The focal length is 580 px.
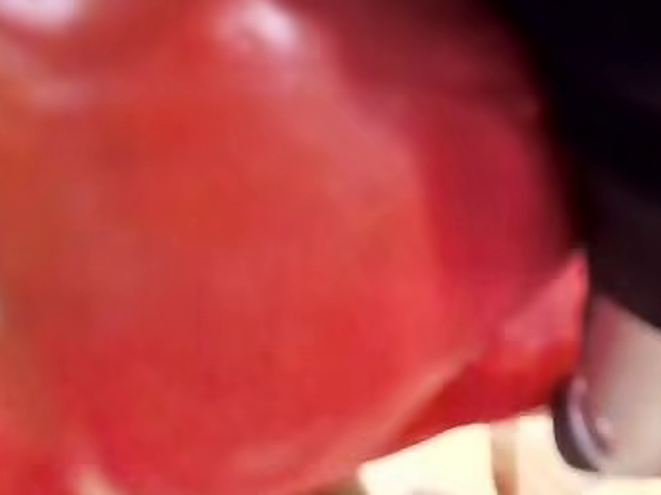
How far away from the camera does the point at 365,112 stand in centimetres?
6.1

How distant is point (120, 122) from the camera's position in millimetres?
61

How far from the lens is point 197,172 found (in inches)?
2.42

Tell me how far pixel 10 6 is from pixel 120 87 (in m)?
0.014

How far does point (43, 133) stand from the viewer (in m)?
0.063

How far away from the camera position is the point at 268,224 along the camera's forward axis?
62 mm

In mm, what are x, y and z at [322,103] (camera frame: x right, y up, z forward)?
(-1, 15, 60)

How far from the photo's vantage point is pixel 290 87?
59mm

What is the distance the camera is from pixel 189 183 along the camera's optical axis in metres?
0.062

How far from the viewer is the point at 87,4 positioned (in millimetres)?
59

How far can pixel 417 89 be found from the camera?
62mm

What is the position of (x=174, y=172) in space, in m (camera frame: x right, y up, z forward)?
(-0.017, 0.008, 0.062)

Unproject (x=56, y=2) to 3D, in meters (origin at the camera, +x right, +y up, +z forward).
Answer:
(-0.028, 0.026, 0.059)
